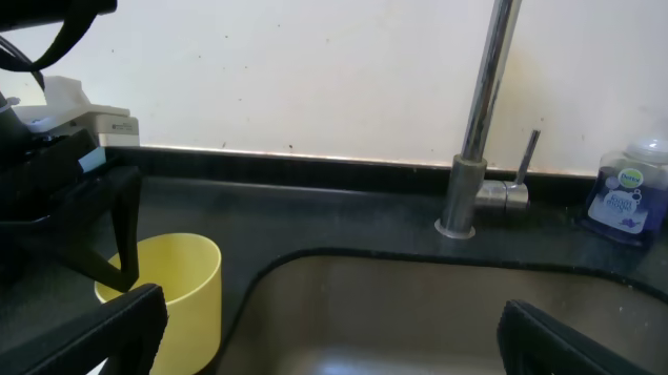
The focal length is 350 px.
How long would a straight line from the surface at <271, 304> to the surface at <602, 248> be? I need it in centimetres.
approx. 39.3 cm
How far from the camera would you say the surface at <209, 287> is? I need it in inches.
approx. 8.6 in
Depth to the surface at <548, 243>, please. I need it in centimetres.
approx. 41.9 cm
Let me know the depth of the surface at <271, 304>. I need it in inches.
approx. 13.0 in
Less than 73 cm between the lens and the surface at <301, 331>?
yep
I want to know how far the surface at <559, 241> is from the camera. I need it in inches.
approx. 16.6 in
